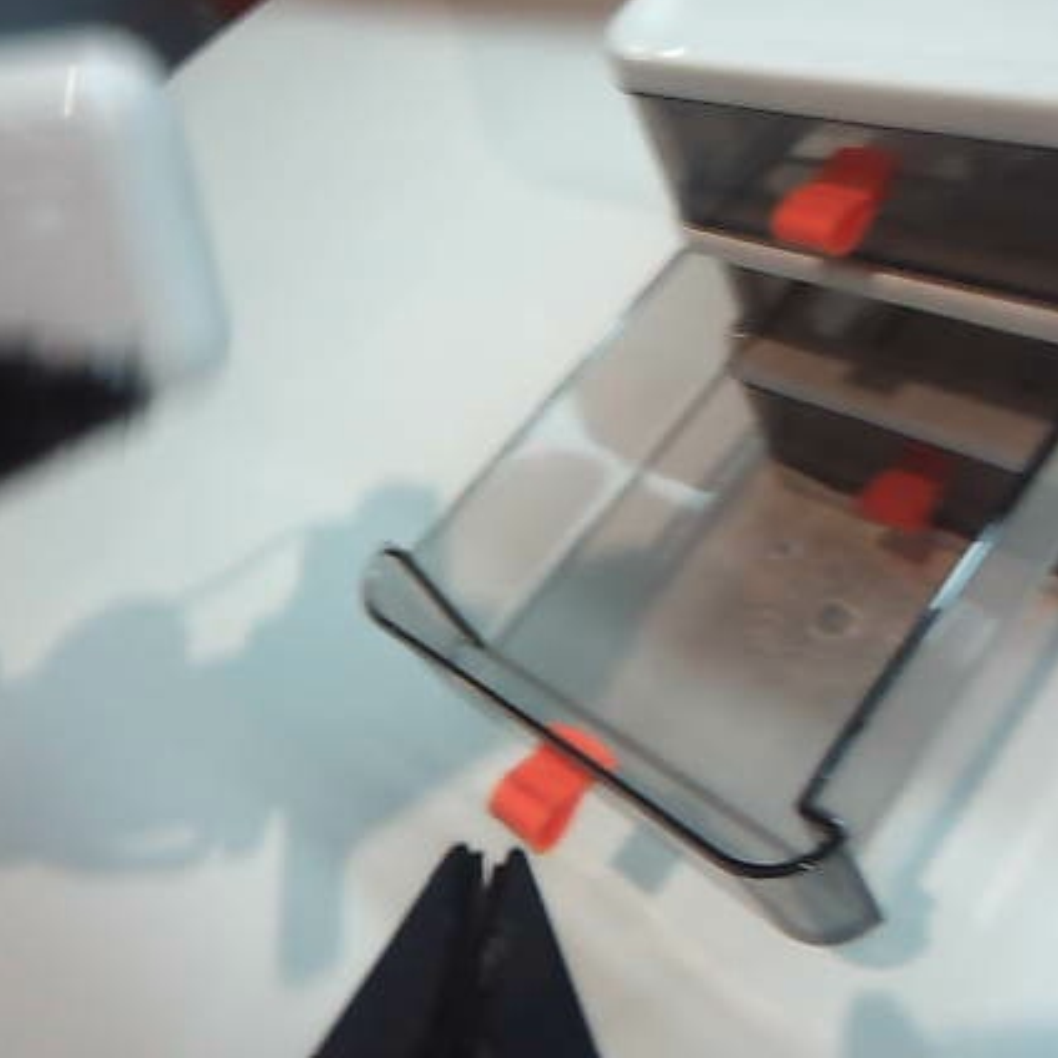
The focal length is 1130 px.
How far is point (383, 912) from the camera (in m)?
0.315
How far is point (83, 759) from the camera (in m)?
0.397
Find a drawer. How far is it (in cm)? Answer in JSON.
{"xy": [647, 582], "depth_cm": 35.6}
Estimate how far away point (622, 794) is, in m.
0.208
